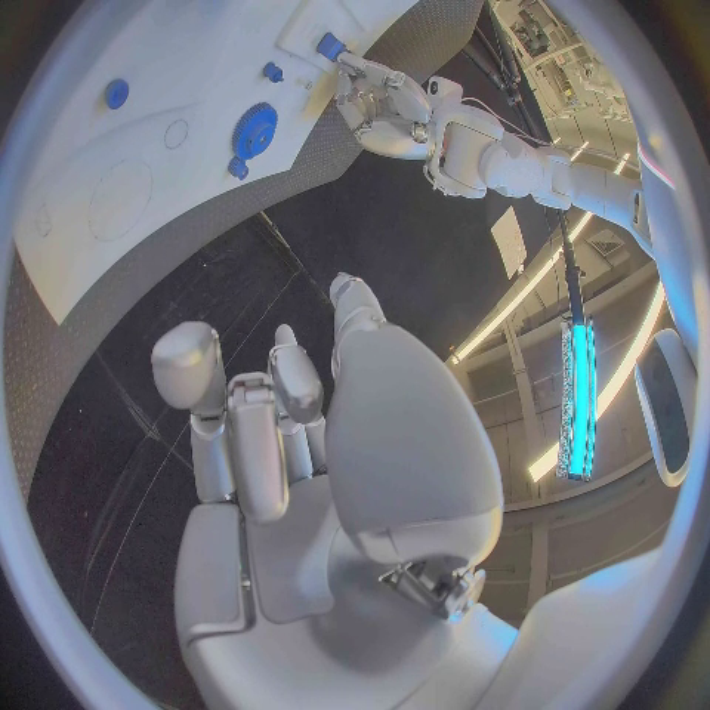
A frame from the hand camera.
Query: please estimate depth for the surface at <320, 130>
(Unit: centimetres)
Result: 27.4 cm, roughly.
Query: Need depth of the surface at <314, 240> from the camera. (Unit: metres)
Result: Close to 0.938 m.
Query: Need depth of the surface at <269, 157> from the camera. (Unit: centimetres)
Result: About 22.7 cm from the camera.
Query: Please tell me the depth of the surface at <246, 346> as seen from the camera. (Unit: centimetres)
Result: 73.1 cm or so.
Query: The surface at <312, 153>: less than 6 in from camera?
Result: no
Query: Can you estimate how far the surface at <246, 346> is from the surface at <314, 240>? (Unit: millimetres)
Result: Approximately 538 mm.
